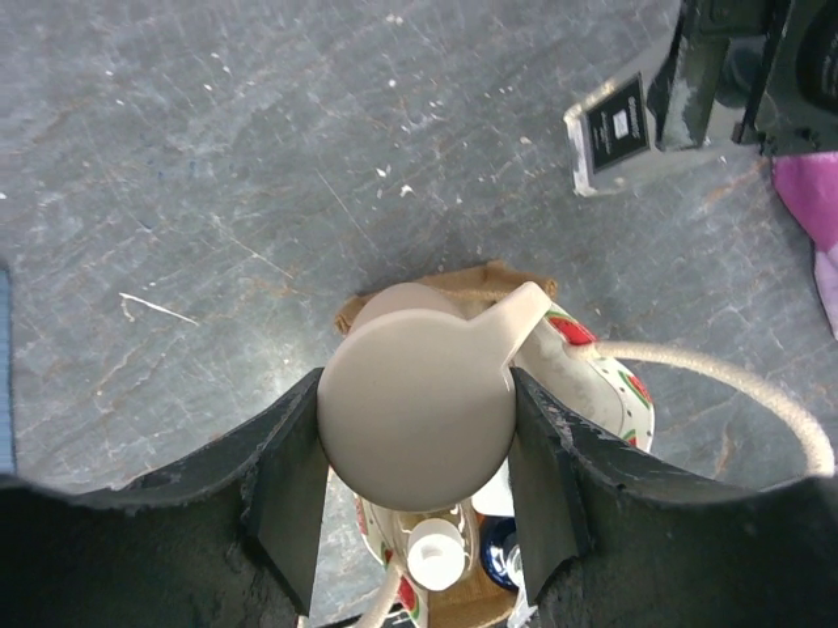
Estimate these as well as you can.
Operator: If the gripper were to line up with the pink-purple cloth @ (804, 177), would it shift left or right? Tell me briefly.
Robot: From the hand's current position, the pink-purple cloth @ (804, 177) is to the right.
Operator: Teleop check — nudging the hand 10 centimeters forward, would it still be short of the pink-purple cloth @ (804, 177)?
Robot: yes
